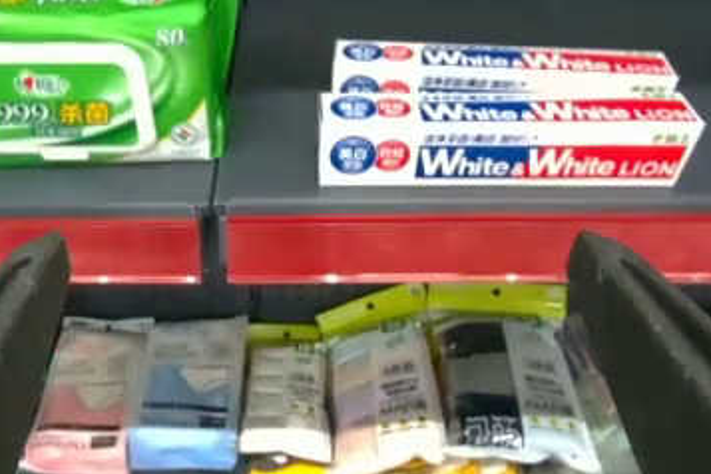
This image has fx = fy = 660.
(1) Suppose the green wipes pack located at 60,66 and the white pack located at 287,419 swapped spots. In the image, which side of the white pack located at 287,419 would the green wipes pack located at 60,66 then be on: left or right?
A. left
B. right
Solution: B. right
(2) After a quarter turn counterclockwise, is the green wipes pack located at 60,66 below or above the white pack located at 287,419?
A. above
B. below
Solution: B. below
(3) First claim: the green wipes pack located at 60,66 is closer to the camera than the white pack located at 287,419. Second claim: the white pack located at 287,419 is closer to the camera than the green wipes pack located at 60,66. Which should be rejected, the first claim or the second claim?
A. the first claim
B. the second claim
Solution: B. the second claim
